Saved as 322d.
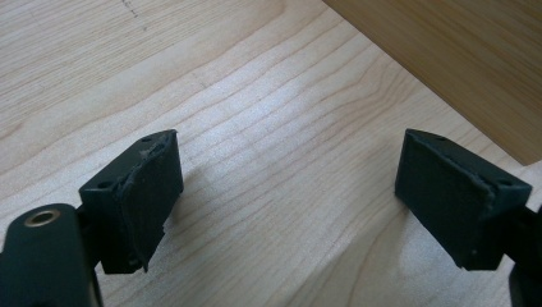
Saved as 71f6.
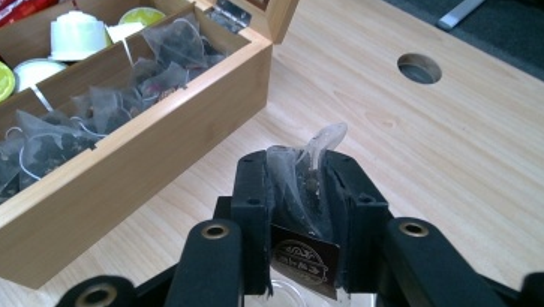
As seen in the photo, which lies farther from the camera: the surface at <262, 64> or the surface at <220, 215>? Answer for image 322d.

the surface at <262, 64>

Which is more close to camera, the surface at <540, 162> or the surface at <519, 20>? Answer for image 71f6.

the surface at <540, 162>

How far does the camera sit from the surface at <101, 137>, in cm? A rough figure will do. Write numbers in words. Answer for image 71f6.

twenty-one centimetres

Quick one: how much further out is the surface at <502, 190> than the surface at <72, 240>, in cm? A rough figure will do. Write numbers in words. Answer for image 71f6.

eight centimetres

